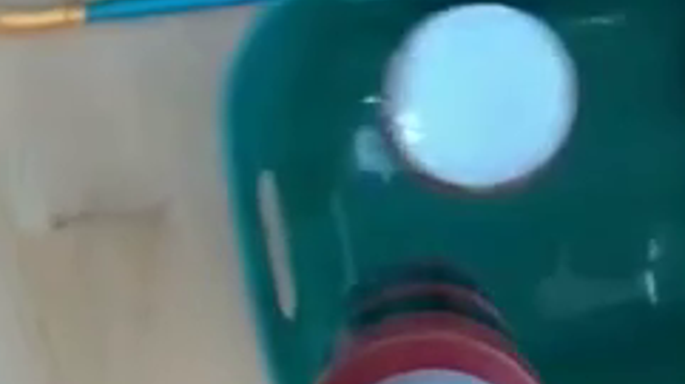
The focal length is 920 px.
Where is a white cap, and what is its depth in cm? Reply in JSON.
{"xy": [481, 89], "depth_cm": 13.8}
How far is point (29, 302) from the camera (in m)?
0.259
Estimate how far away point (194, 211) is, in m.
0.249
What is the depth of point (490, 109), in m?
0.139
